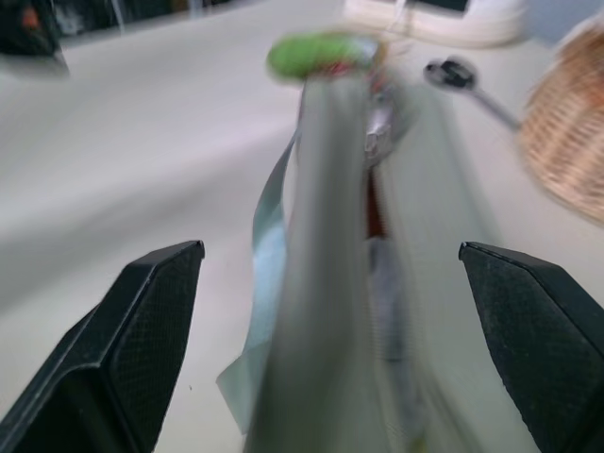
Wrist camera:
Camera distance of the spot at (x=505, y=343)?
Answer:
about 0.083 meters
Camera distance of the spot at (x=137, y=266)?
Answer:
about 0.079 meters
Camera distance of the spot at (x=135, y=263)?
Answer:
about 0.081 meters
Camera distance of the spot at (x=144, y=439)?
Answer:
about 0.066 meters
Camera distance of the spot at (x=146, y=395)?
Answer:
about 0.068 meters
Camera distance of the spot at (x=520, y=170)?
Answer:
about 0.369 meters
